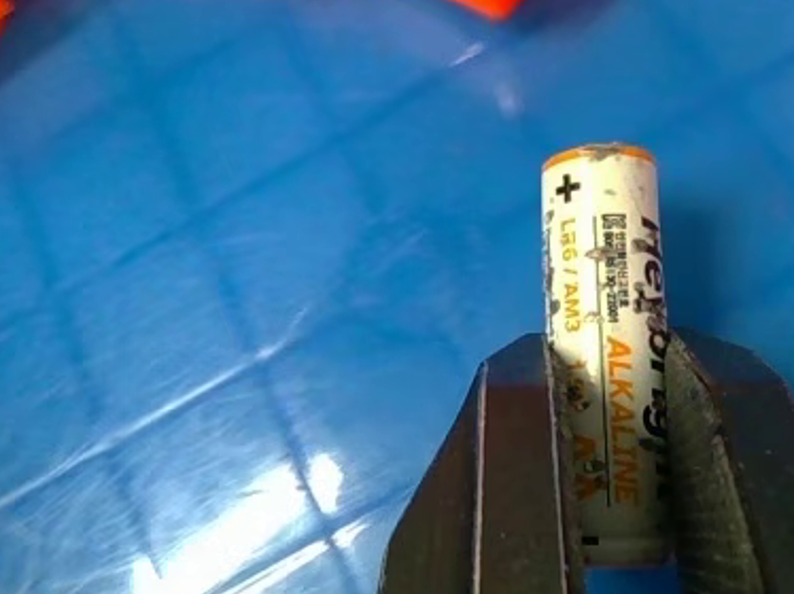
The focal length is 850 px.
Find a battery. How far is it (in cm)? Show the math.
Position in the image: (601, 206)
Opposite edges: (596, 145), (623, 566)
Size in the image = √((623 - 596)² + (566 - 145)²) = 422 px
Physical size ≈ 4.9 cm
Distance from the camera = focal length × physical size / size in the image = 850 × 4.9 / 422 = 9.9 cm
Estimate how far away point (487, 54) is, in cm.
13.0
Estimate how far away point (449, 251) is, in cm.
12.2
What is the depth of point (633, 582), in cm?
10.2
